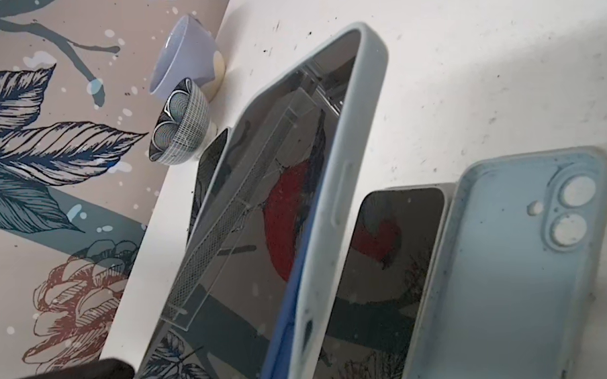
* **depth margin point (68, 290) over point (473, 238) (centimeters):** 45.7
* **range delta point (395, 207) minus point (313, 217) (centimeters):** 18.0
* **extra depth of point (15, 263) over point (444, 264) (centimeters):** 41.4
